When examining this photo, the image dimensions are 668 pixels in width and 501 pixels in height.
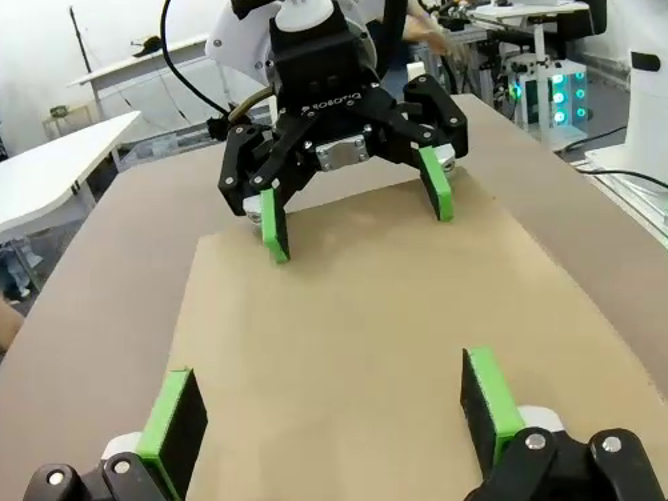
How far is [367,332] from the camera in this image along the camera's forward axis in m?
0.206

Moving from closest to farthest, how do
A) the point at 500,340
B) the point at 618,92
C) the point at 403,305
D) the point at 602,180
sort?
the point at 500,340 < the point at 403,305 < the point at 602,180 < the point at 618,92

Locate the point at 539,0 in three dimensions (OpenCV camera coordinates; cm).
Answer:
(102.3, -122.3, 201.0)

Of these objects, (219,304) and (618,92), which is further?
(618,92)

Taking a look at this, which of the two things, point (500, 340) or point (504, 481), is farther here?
point (500, 340)

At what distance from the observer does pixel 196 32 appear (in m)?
3.459

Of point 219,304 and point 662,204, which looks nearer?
point 219,304

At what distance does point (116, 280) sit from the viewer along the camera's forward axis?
0.454 metres

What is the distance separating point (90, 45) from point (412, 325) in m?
4.142

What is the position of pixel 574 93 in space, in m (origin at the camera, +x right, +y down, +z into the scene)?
(1.343, -0.860, 2.362)

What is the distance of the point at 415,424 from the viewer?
0.528ft

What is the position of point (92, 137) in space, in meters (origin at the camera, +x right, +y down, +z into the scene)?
(-0.576, -0.266, 1.032)

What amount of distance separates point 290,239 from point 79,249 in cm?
37.3

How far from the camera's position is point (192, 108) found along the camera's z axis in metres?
3.369

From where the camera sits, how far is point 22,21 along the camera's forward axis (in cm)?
316.1

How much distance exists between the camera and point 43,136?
3.713 meters

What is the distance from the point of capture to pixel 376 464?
15.1cm

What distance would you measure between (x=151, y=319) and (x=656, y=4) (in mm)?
734

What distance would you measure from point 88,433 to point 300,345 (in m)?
0.195

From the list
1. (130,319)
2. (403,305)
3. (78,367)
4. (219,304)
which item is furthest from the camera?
(130,319)

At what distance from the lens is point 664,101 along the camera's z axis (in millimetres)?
549

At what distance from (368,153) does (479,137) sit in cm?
33.5

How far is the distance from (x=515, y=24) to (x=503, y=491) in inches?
101.21
